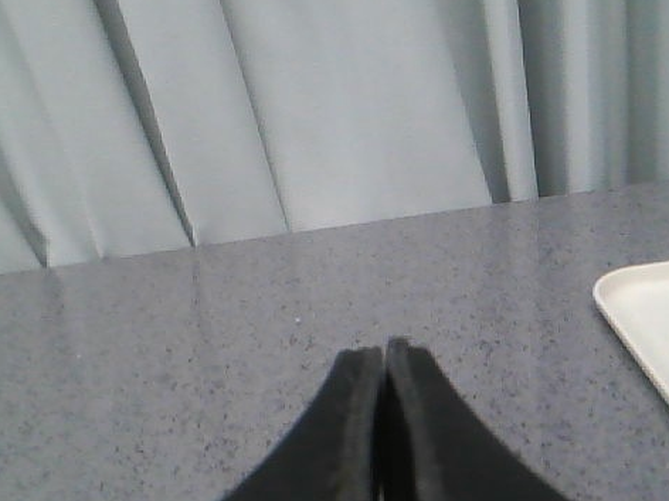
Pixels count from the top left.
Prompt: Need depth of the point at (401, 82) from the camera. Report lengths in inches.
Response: 23.3 in

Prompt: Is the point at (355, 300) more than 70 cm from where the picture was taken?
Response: nope

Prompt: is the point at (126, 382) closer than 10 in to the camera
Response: nope

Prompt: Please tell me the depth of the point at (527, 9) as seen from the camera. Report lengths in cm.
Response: 59.6 cm

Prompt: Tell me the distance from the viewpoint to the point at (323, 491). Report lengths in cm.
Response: 7.4 cm

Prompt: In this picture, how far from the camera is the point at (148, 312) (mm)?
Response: 538 mm

